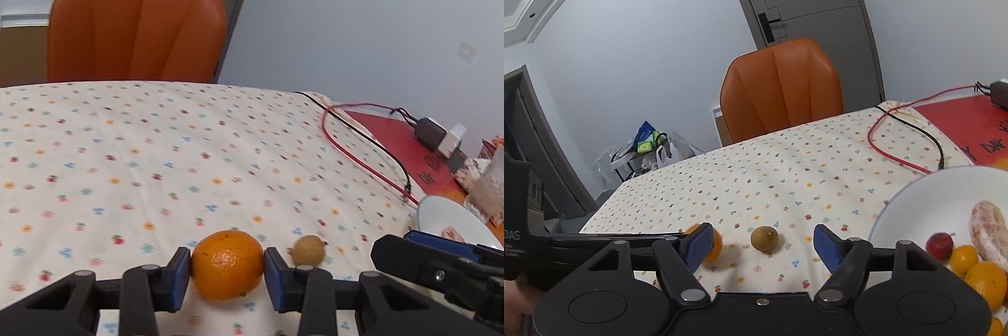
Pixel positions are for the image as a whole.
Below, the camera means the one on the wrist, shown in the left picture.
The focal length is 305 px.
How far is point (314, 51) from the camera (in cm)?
120.4
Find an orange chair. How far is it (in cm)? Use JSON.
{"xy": [137, 18], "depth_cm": 74.0}
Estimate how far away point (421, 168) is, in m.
0.464
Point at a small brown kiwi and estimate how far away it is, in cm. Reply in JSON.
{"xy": [308, 251], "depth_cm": 21.1}
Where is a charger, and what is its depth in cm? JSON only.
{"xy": [437, 134], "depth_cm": 52.2}
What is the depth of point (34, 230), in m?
0.178
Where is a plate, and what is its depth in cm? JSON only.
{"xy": [445, 216], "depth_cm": 30.5}
